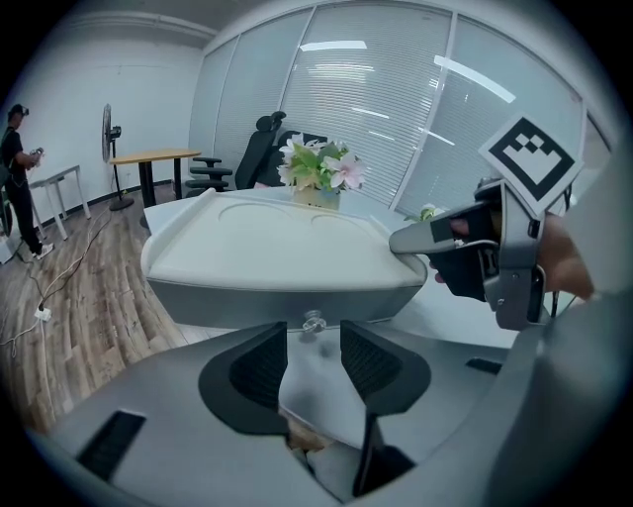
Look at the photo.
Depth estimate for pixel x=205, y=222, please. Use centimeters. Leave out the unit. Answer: 11.8
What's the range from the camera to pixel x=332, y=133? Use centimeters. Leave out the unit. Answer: 83.8
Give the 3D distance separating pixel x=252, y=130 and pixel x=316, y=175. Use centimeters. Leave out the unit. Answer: 146.8
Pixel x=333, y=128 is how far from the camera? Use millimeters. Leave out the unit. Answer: 822
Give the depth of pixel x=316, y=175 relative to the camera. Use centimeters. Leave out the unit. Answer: 25.7
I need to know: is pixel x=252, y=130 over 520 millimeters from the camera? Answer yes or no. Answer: yes
